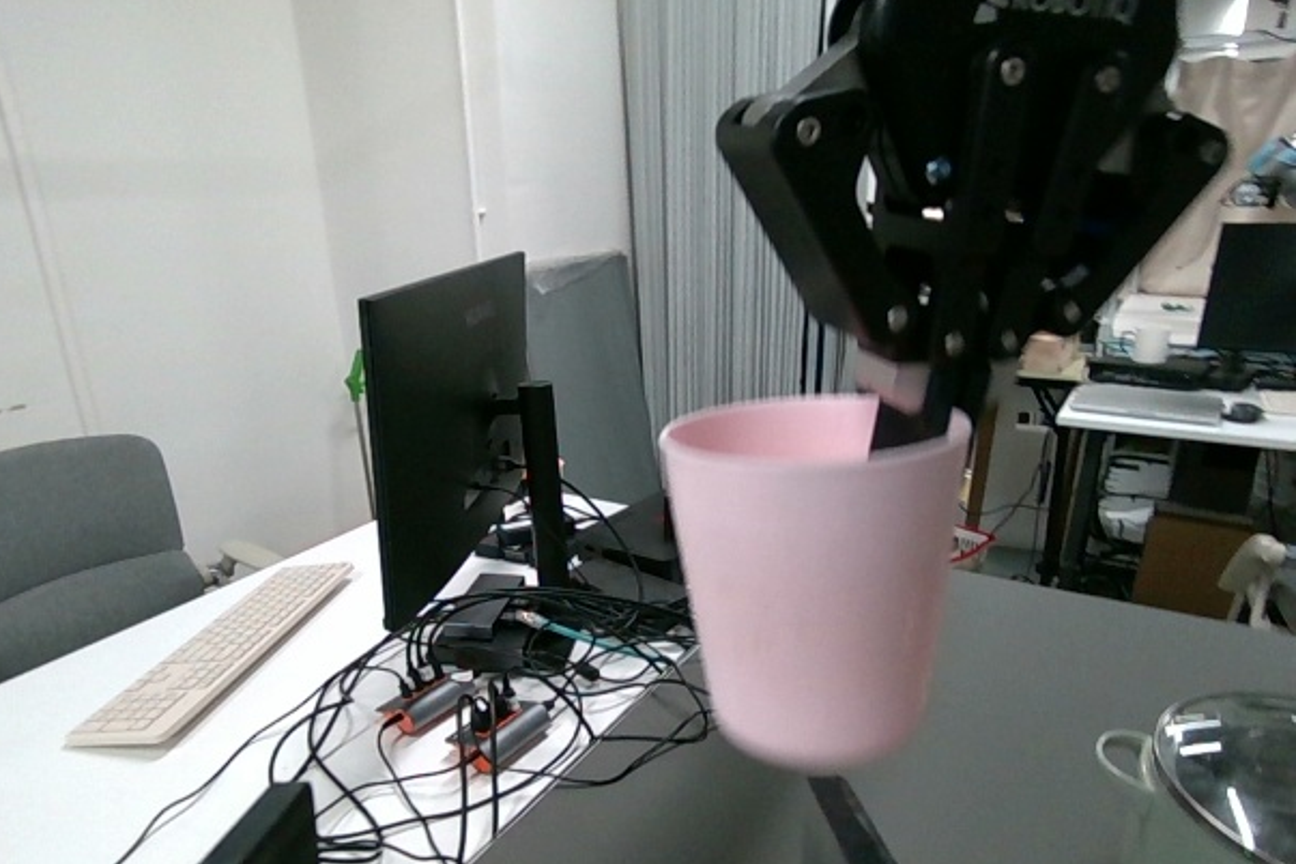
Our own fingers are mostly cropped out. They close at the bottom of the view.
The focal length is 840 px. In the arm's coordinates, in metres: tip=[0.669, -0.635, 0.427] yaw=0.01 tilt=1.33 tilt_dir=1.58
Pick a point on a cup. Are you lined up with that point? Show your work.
Cup: pixel (815, 538)
Going straight down, the gripper lands: below the image
Offset right in the image: about 0.069 m
Offset up in the image: about 0.085 m
Image right, in the arm's axes = (cos(yaw), sin(yaw)) = (cos(0.01), sin(0.01)) = (1.000, 0.010)
Image up, in the arm's axes = (-sin(yaw), cos(yaw)) = (-0.010, 1.000)
Move = offset right * image right + offset up * image up = 0.069 * (1.000, 0.010) + 0.085 * (-0.010, 1.000) = (0.068, 0.086) m
Goal = tip + move = (0.669, -0.635) + (0.068, 0.086) = (0.737, -0.549) m
Length of the move = sqrt(0.068^2 + 0.086^2) = 0.110 m
Lined up (within 0.02 m)? 0.110 >= 0.02, so no
